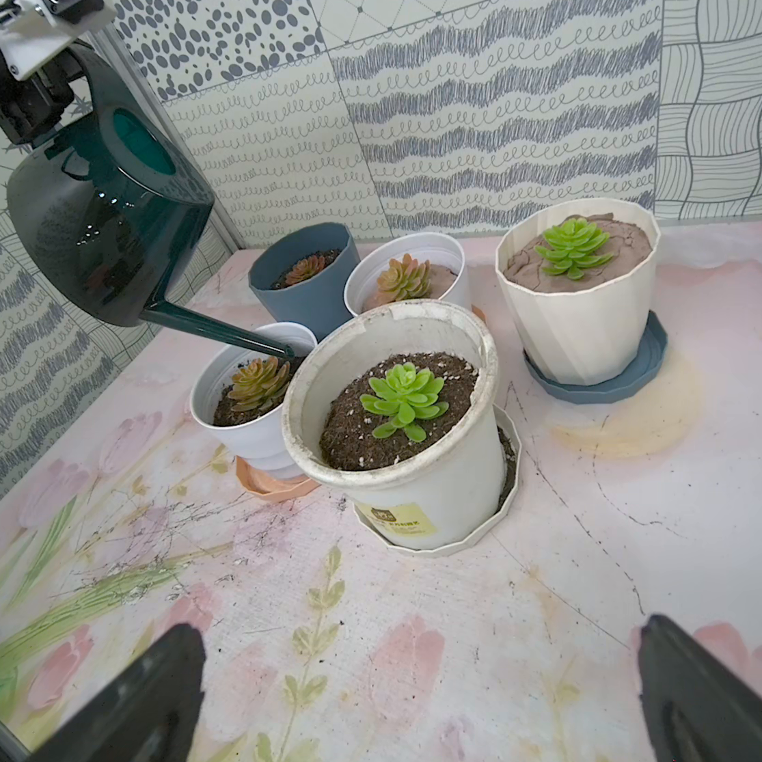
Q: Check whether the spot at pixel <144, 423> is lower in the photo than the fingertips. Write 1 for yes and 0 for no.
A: 0
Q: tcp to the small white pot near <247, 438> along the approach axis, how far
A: 277mm
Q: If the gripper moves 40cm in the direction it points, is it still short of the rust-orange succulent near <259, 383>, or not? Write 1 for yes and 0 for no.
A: 0
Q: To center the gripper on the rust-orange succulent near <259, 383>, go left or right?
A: left
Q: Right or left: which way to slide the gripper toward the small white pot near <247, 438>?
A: left
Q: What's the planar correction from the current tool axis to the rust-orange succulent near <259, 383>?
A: 152mm to the left and 111mm down
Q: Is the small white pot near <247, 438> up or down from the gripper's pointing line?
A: down
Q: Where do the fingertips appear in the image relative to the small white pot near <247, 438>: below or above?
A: below
